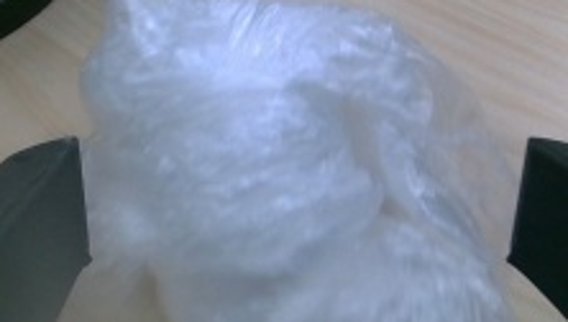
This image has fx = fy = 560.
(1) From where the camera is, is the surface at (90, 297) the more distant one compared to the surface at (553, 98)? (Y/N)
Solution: N
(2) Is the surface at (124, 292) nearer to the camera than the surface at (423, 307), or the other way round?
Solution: the surface at (423, 307)
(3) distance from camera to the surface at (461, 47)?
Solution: 0.240 m
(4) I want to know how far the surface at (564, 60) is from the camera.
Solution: 0.240 m
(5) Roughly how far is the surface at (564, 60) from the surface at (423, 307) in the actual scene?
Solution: 0.175 m
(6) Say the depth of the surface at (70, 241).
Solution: 0.093 m
